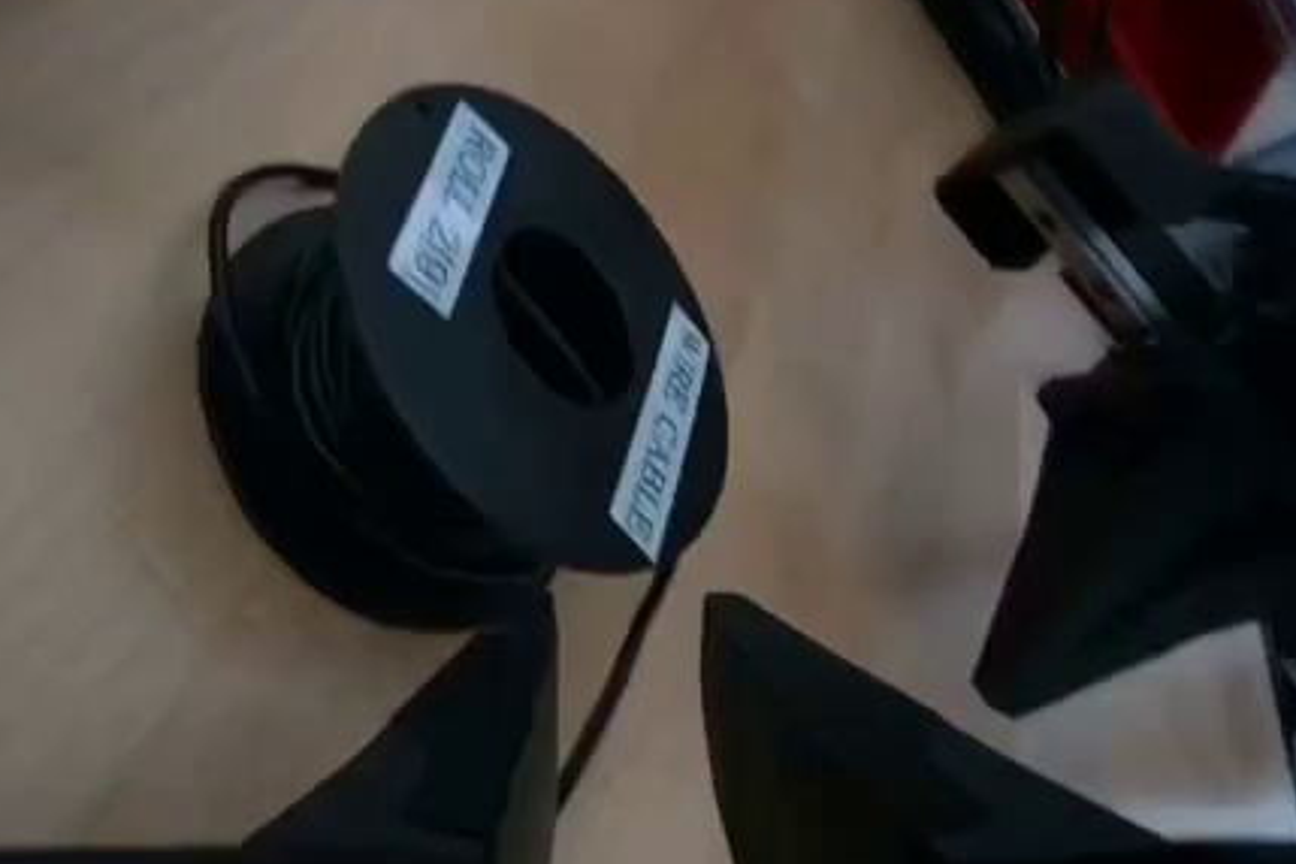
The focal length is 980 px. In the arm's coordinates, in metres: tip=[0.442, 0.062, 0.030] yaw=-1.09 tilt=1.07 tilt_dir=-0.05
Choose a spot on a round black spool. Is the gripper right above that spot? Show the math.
Round black spool: at (427, 575)
Spot straight below the gripper: (494, 679)
Error right in the image ≈ -0.015 m
Error up in the image ≈ 0.009 m
Image right, in the arm's axes = (cos(yaw), sin(yaw)) = (cos(-1.09), sin(-1.09)) = (0.462, -0.887)
Image up, in the arm's axes = (-sin(yaw), cos(yaw)) = (0.887, 0.462)
Move = error right × image right + error up × image up = -0.015 × (0.462, -0.887) + 0.009 × (0.887, 0.462) = (0.001, 0.017) m
Target = tip + move = (0.442, 0.062) + (0.001, 0.017) = (0.443, 0.079) m
Length of the move = √(0.001² + 0.017²) = 0.017 m
Lined up (within 0.02 m)? 0.017 < 0.02, so yes
